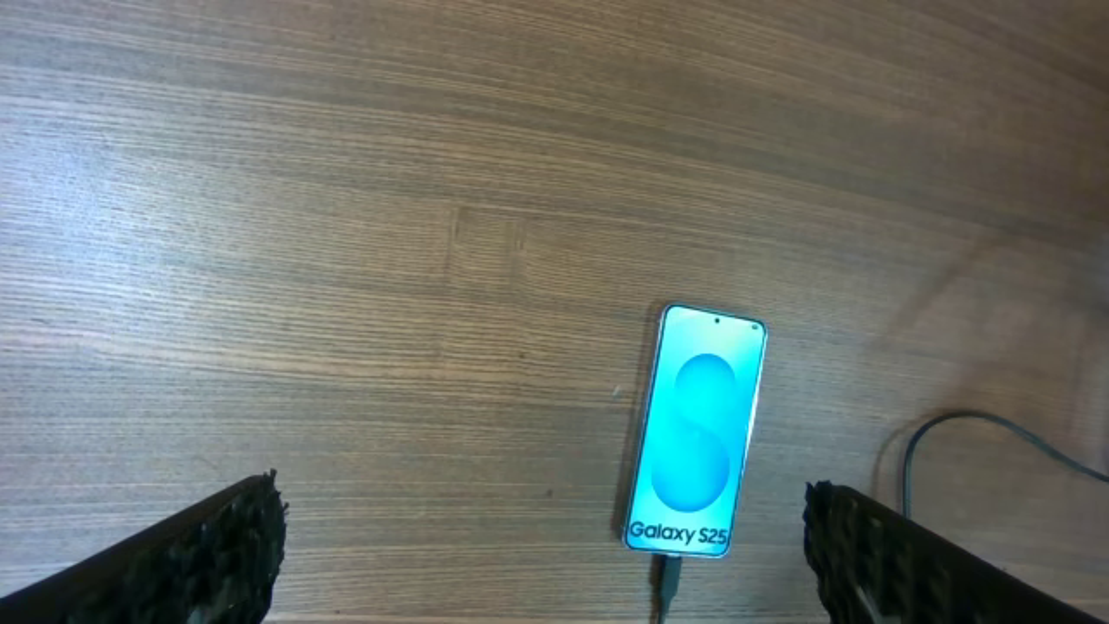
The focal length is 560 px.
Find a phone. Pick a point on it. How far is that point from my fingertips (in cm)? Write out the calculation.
Where the fingertips would meet: pixel (549, 512), depth ≈ 9.5 cm
Phone: pixel (702, 392), depth ≈ 33.4 cm
Ahead = object depth − fingertip depth = 33.4 − 9.5 = 23.9 cm
Right of the fingertips ≈ 8.9 cm
Down from the fingertips ≈ 1.3 cm
Total distance = √(ahead² + right² + down²) = √(23.9² + 8.9² + 1.3²) = 25.5 cm
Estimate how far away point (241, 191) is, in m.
0.28
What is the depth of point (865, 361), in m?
0.38
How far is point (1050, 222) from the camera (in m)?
0.42
